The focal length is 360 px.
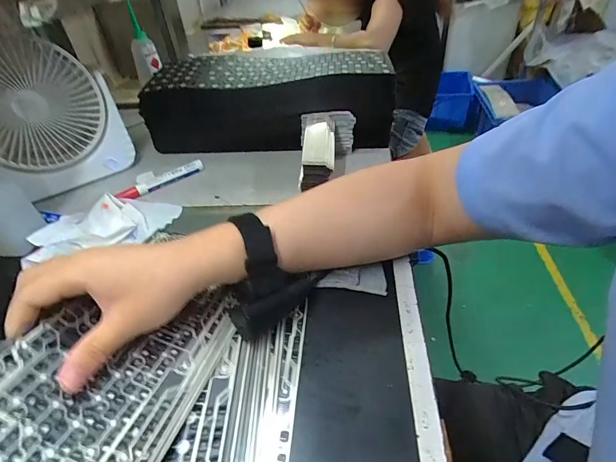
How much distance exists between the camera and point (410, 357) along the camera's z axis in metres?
0.291

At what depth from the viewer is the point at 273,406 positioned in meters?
0.267

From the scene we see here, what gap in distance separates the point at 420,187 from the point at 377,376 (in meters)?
0.170

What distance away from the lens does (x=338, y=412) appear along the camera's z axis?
0.857 ft

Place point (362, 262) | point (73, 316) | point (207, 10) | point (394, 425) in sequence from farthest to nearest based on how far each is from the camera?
point (207, 10)
point (362, 262)
point (73, 316)
point (394, 425)

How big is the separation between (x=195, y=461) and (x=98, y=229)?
1.020 feet

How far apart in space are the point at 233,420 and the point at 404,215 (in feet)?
0.722

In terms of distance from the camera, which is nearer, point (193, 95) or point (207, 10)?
point (193, 95)

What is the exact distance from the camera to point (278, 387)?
10.98 inches

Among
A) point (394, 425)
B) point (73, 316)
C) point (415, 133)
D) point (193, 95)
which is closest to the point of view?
point (394, 425)

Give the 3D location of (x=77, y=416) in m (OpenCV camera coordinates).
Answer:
(-0.149, 0.120, 0.230)

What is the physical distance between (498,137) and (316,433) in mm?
268

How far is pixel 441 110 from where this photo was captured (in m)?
2.418

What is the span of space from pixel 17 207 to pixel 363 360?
0.439 metres

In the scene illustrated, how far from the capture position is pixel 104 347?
0.249m

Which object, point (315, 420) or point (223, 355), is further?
point (223, 355)

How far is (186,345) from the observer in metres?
0.291

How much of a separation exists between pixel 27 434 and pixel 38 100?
16.81 inches

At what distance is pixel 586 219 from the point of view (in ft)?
0.801

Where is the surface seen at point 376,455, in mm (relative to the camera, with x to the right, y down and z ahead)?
(45, 150, 238)

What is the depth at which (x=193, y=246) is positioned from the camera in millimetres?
280

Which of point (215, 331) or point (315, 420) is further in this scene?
point (215, 331)

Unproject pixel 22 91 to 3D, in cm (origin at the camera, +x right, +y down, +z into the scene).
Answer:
(-36.2, -17.7, 45.3)
